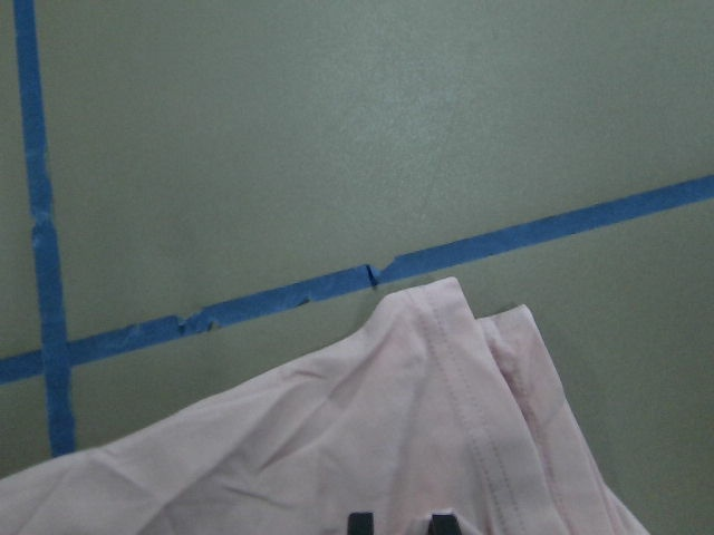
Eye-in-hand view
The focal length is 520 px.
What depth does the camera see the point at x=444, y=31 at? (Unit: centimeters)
24.8 centimeters
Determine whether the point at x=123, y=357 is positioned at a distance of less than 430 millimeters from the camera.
yes
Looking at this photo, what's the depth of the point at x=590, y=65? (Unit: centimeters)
24.1 centimeters
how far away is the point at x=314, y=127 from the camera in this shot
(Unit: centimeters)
23.1 centimeters
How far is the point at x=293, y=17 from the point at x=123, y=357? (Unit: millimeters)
176 millimeters
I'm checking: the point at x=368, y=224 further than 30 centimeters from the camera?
no
